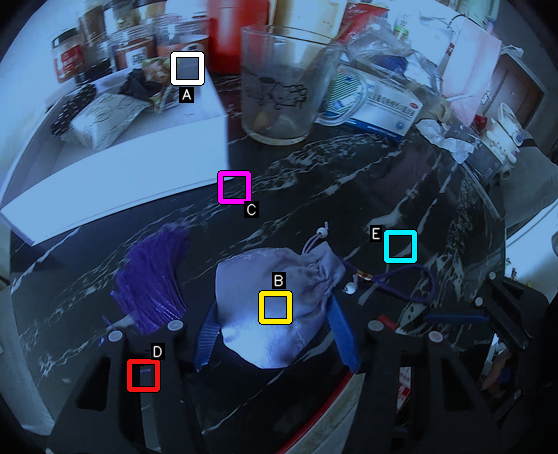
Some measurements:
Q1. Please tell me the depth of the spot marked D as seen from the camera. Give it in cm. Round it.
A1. 9

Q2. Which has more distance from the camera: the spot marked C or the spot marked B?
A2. spot marked C

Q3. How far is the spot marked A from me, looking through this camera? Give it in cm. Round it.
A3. 23

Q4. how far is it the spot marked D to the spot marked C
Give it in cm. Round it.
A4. 15

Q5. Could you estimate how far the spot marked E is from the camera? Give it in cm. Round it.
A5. 16

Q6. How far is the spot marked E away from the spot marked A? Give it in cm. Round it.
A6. 34

